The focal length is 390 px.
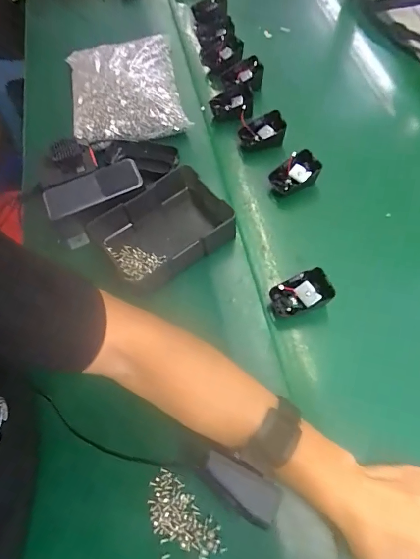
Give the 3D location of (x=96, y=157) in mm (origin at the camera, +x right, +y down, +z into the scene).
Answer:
(-169, -183, 574)

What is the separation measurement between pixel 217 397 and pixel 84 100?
49.0cm

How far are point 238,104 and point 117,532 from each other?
58.6cm

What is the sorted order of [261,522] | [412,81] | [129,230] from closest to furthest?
[261,522], [129,230], [412,81]

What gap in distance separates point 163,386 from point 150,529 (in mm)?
159

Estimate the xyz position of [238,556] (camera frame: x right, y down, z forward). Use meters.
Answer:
(0.027, 0.256, 0.356)

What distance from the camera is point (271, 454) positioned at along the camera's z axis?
321mm

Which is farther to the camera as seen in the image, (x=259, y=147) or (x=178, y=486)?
(x=259, y=147)

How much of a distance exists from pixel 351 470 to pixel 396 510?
0.04m

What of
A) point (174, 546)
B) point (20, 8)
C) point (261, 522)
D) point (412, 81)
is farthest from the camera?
point (20, 8)

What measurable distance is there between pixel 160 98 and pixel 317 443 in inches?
19.86

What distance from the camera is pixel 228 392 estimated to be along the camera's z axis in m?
0.32

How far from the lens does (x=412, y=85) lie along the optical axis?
68.2cm

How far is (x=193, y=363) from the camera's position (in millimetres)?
320

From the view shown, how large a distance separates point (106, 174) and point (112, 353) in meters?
0.30

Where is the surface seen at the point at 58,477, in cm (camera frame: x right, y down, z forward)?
(-15.1, 19.7, 38.3)

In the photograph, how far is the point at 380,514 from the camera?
31.5cm

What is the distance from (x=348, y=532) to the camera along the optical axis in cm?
32.7

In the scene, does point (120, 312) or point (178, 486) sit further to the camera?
point (178, 486)

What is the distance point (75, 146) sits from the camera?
1.783 ft

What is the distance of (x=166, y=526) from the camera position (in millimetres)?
370

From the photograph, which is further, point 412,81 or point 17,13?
point 17,13

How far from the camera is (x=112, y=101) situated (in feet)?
1.88
